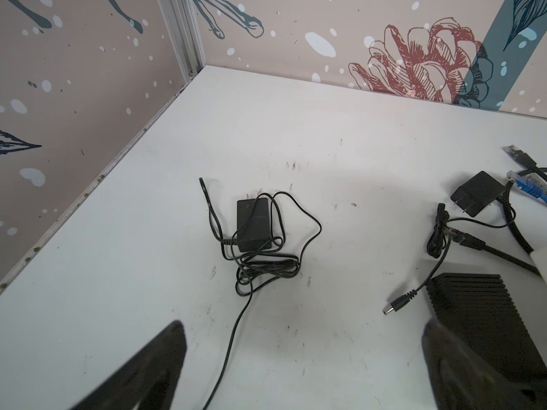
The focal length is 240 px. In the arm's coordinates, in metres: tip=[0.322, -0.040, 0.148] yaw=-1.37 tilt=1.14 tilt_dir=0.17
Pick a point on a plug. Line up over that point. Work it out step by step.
Plug: pixel (474, 195)
Going straight down, the gripper lands at: (290, 368)
Offset right in the image ≈ 0.219 m
Offset up in the image ≈ 0.158 m
Image right, in the arm's axes = (cos(yaw), sin(yaw)) = (cos(-1.37), sin(-1.37)) = (0.199, -0.980)
Image up, in the arm's axes = (-sin(yaw), cos(yaw)) = (0.980, 0.199)
Move = offset right × image right + offset up × image up = 0.219 × (0.199, -0.980) + 0.158 × (0.980, 0.199) = (0.198, -0.183) m
Target = tip + move = (0.322, -0.040) + (0.198, -0.183) = (0.520, -0.223) m
Length of the move = √(0.198² + (-0.183)²) = 0.270 m
Lined up to begin with (within 0.02 m)? 0.270 ≥ 0.02, so no
